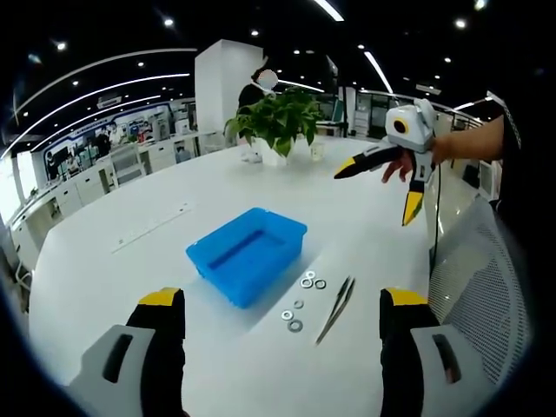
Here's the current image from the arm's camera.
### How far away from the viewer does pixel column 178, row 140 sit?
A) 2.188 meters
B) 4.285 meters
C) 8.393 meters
A

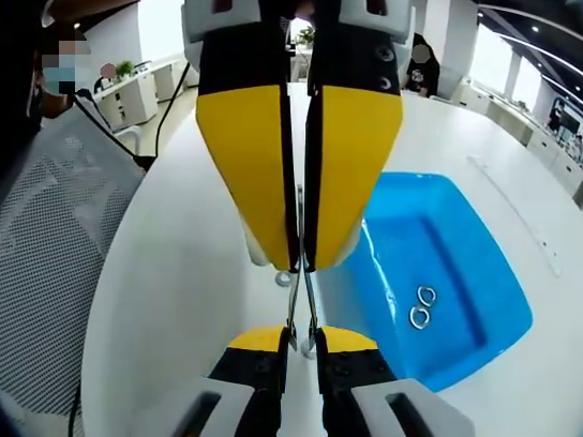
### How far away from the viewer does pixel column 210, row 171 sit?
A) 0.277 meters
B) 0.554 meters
A

